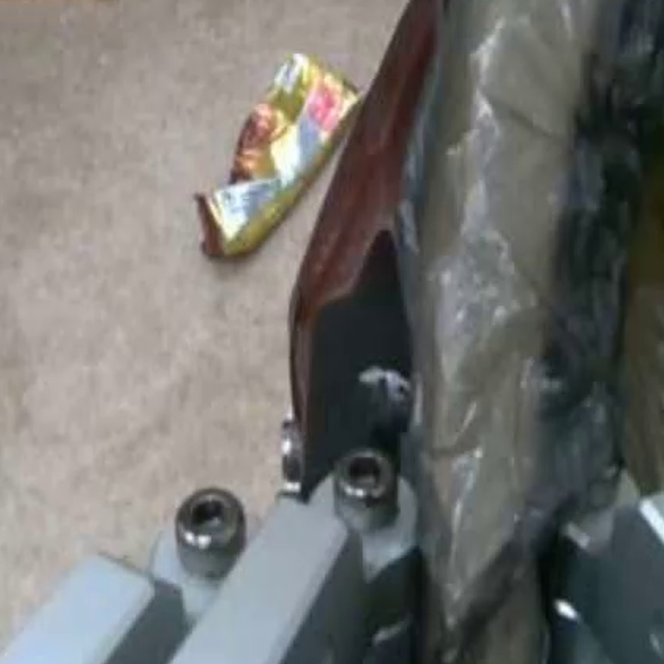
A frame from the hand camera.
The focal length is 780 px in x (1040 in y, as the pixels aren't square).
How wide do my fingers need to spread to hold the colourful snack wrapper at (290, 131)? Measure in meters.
~0.065 m
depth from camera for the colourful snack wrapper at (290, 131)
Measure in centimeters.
~66.3 cm
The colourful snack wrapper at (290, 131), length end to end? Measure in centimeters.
~18.2 cm
